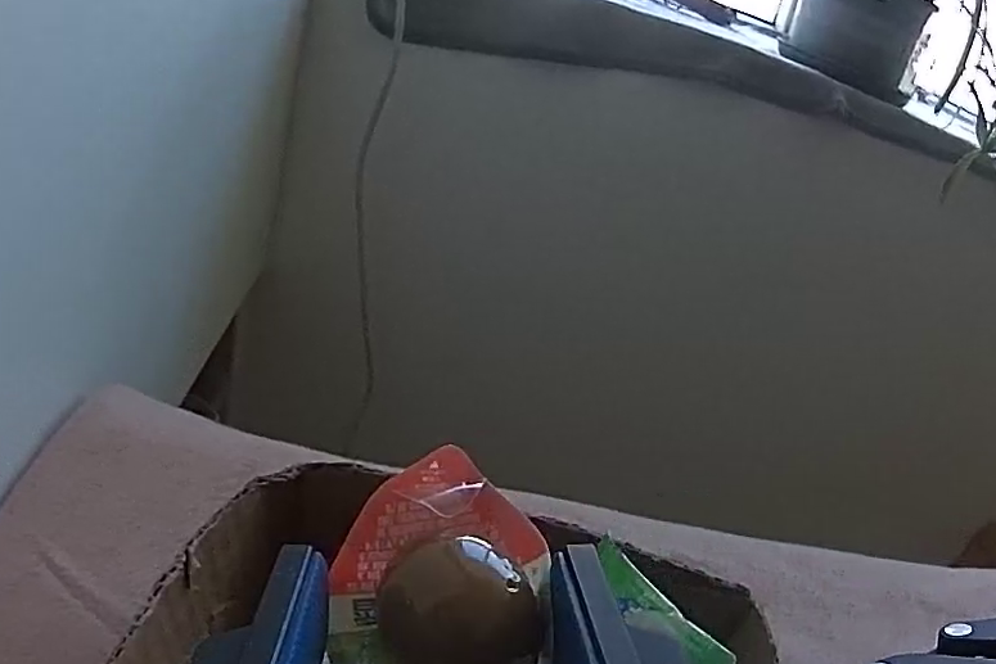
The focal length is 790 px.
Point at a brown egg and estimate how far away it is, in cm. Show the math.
Pixel: (456, 614)
Endpoints: (390, 650), (527, 582)
Size in pixels = √((527 - 390)² + (650 - 582)²) = 153 px
Actual size ≈ 2.2 cm
Depth = focal length · actual size / size in pixels = 790 · 2.2 / 153 = 11.4 cm
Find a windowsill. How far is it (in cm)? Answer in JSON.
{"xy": [456, 5], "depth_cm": 61.4}
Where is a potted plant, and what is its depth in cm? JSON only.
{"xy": [856, 23], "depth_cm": 62.0}
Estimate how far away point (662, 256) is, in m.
0.703
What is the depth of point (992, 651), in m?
0.132
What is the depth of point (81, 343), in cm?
34.5
